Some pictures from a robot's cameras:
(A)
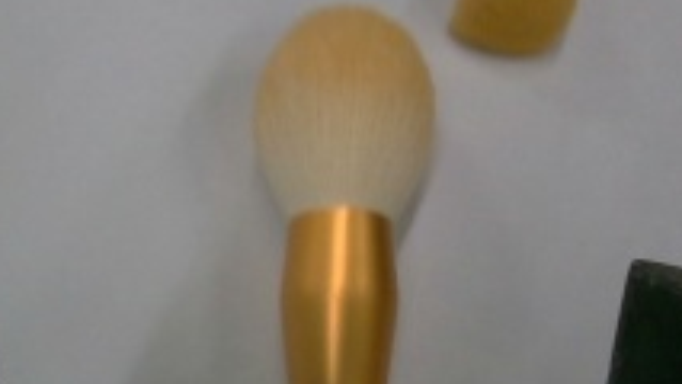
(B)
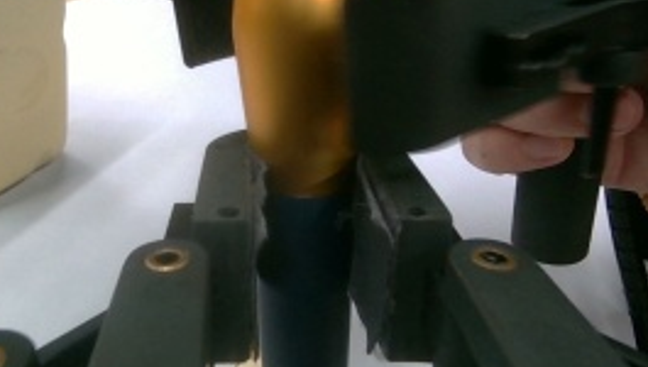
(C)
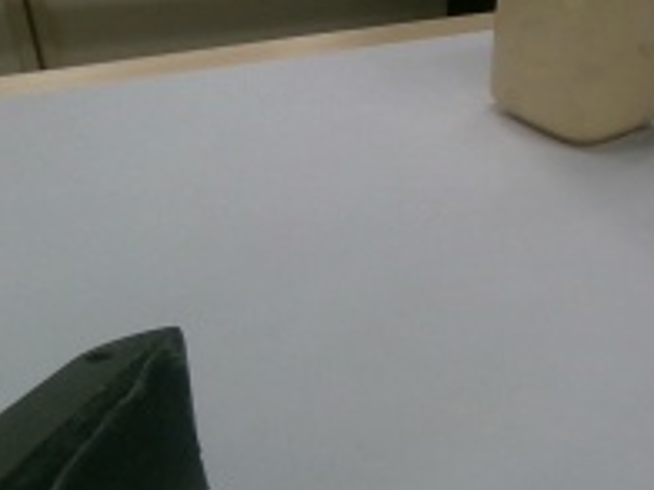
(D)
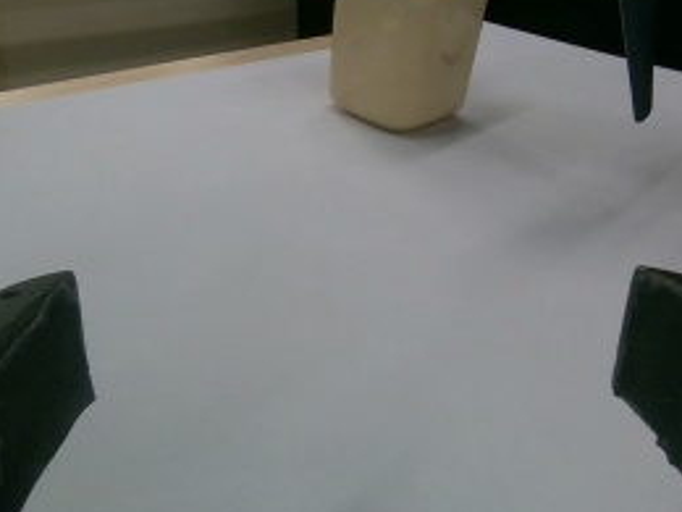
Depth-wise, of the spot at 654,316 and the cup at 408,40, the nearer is the spot at 654,316.
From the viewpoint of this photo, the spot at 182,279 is 9.7 inches away.
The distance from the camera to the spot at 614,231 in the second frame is 14.3 inches.
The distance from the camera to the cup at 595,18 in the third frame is 13.1 inches.
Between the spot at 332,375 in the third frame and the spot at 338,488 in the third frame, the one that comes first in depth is the spot at 338,488 in the third frame.
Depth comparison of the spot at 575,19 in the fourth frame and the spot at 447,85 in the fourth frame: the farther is the spot at 575,19 in the fourth frame.
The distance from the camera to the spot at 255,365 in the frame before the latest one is 9.0 inches.
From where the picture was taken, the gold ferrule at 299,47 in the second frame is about 2.9 inches away.
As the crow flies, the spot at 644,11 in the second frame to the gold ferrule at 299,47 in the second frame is 2.2 inches.
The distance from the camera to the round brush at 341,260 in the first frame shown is 5.4 inches.
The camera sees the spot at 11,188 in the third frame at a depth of 12.9 inches.
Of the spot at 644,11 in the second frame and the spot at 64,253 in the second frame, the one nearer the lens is the spot at 644,11 in the second frame.
